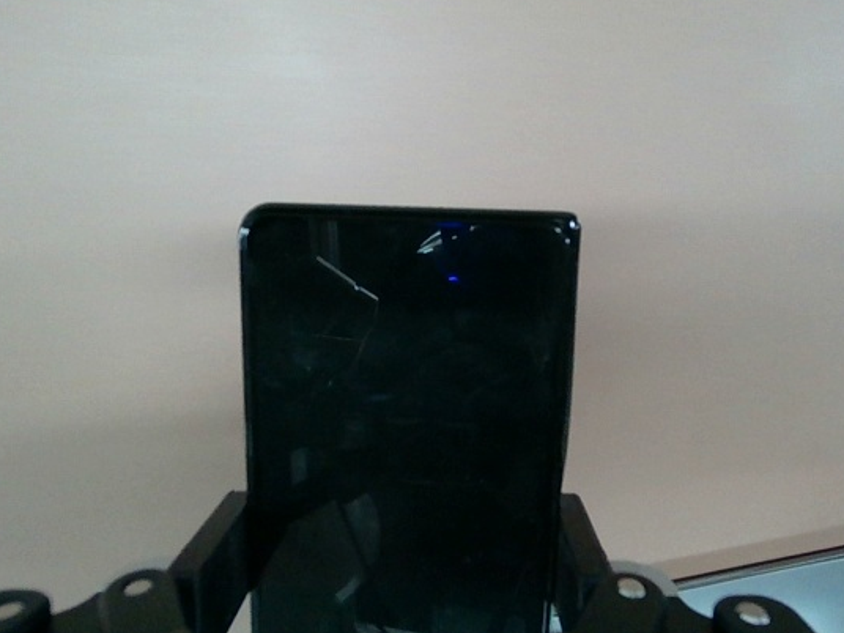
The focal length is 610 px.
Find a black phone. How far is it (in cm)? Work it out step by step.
Position in the image: (410, 329)
Endpoints: (248, 430), (566, 430)
Apparent span = 566 - 248 = 318 px
True span ~ 6.9 cm
Depth = focal length * true span / apparent span = 610 * 6.9 / 318 = 13.2 cm
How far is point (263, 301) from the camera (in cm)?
12.9
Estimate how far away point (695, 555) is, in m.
0.408
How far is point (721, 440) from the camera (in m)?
0.390
